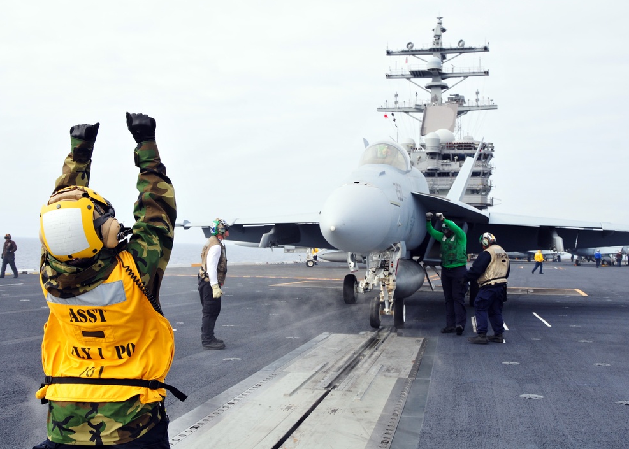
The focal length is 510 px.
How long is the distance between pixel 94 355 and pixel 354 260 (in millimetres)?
8781

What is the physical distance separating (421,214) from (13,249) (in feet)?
59.2

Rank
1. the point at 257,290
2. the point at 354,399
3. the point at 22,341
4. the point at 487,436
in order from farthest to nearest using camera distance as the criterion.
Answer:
1. the point at 257,290
2. the point at 22,341
3. the point at 354,399
4. the point at 487,436

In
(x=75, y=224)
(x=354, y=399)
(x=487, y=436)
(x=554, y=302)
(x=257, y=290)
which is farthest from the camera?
(x=257, y=290)

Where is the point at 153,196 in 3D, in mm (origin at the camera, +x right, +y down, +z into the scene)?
(-807, -141, 2566)

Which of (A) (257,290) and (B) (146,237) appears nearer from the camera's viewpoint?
(B) (146,237)

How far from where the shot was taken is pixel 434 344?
28.3 feet

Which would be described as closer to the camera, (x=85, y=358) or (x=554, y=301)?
(x=85, y=358)

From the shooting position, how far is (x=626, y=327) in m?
10.7

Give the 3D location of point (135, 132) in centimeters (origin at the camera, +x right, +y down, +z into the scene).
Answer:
(-92, -47, 262)

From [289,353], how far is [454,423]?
130 inches

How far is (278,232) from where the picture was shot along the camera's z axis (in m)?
16.1

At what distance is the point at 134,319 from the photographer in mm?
2383

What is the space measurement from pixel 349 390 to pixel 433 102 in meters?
41.8

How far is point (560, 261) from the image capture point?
65770mm

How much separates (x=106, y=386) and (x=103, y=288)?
45cm

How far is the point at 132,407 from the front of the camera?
7.66ft

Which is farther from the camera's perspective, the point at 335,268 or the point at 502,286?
the point at 335,268

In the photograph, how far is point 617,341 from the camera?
9.01 m

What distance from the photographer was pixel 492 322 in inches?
351

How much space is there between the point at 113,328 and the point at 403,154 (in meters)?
9.35

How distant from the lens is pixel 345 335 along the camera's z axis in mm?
9087

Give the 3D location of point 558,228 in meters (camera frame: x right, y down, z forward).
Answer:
(6.78, 0.11, 14.18)
